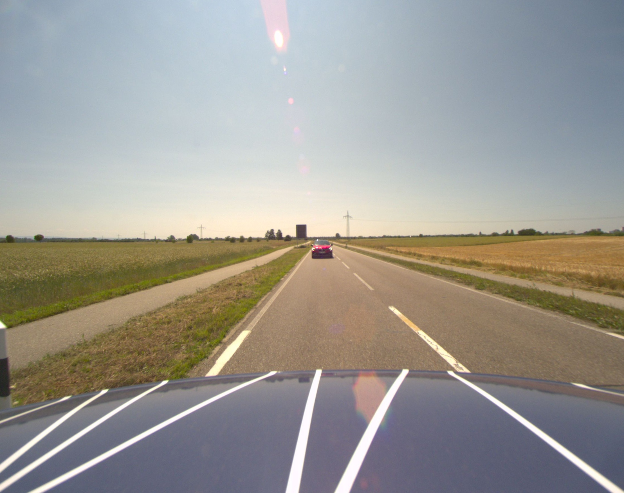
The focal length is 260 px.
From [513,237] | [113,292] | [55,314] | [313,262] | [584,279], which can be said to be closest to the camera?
[55,314]

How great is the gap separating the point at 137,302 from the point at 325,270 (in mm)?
8191

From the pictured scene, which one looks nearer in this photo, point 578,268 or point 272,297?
point 272,297

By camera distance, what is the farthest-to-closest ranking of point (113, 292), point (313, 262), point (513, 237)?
point (513, 237) > point (313, 262) > point (113, 292)

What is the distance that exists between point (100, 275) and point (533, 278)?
2037 centimetres

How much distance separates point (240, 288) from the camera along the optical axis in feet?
31.1

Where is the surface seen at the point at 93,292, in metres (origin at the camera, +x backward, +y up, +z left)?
(-10.31, -1.80, 8.54)

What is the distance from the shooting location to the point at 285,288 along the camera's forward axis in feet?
29.5

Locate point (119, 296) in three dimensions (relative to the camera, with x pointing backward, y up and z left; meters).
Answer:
(-9.75, -1.83, 7.10)

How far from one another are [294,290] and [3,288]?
8.74 meters

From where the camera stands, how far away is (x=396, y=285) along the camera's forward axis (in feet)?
29.2

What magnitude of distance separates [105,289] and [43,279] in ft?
6.34

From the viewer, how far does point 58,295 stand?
358 inches

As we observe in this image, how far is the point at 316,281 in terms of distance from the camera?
10.2m

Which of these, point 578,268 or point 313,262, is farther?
point 313,262

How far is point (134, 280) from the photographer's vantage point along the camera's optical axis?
12642 mm

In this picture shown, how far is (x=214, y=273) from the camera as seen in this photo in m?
16.5

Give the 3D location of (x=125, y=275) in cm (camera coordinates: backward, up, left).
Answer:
(-1263, -137, 897)

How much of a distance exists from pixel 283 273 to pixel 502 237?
8392cm

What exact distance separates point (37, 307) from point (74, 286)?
135 centimetres

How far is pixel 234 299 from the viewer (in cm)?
755

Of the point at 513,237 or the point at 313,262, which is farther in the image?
the point at 513,237

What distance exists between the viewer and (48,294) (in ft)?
29.8
